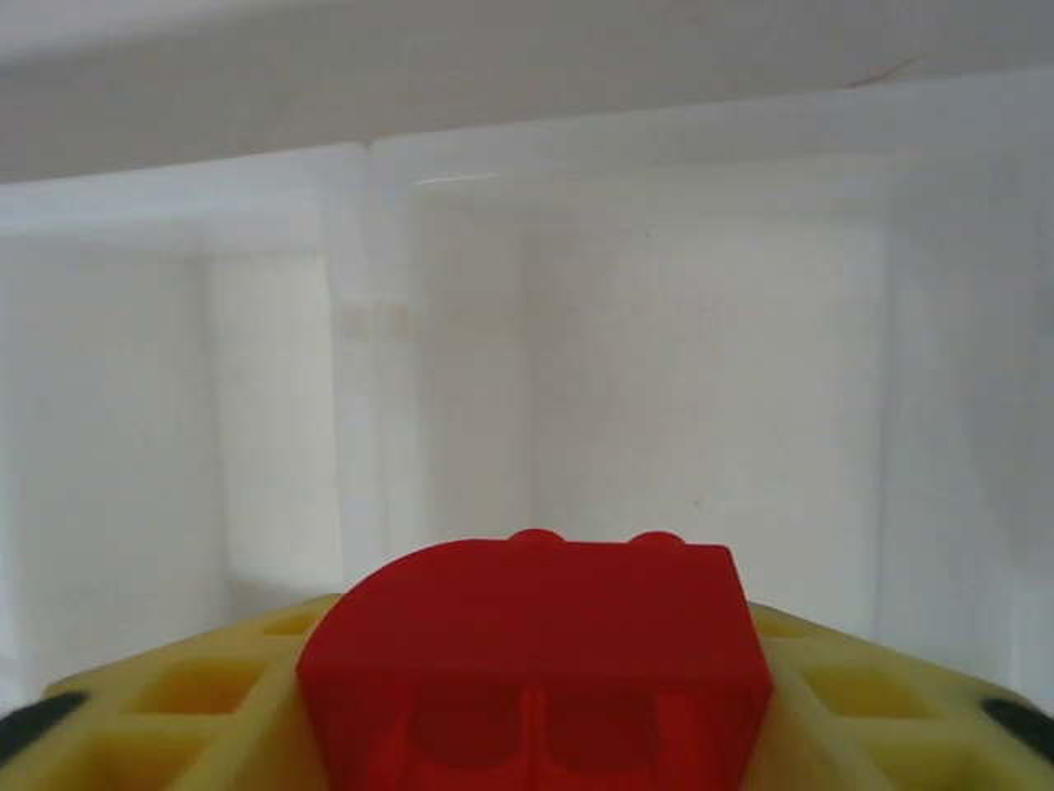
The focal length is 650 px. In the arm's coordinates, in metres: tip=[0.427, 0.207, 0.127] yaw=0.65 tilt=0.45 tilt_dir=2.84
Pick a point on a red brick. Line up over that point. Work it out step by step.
Red brick: pixel (536, 659)
Spot straight below the gripper: (533, 626)
Gap right in the picture ≈ 0.007 m
Gap up in the picture ≈ 0.010 m, ignoring height (the point only appears below the landing spot because of the viewpoint)
Picture right, in the arm's axes = (cos(yaw), sin(yaw)) = (cos(0.65), sin(0.65)) = (0.796, 0.605)
Picture up, in the arm's axes = (-sin(yaw), cos(yaw)) = (-0.605, 0.796)
Move = gap right * picture right + gap up * picture up = 0.007 * (0.796, 0.605) + 0.010 * (-0.605, 0.796) = (0.000, 0.012) m
Target = tip + move = (0.427, 0.207) + (0.000, 0.012) = (0.427, 0.219) m
Length of the move = sqrt(0.000^2 + 0.012^2) = 0.012 m
Lined up before moving (within 0.02 m)? 0.012 < 0.02, so yes
